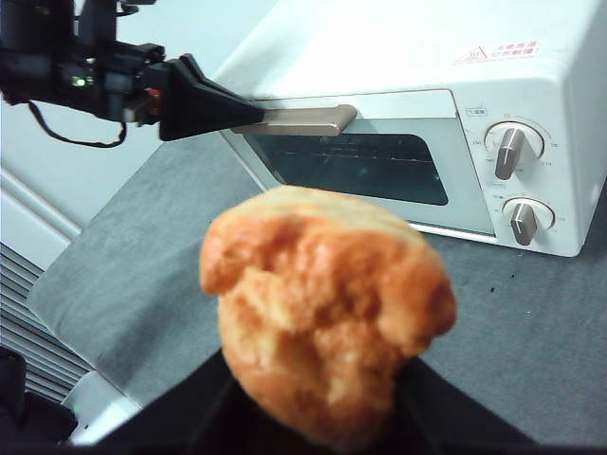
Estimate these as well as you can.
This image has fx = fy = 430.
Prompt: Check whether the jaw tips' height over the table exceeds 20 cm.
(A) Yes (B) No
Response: A

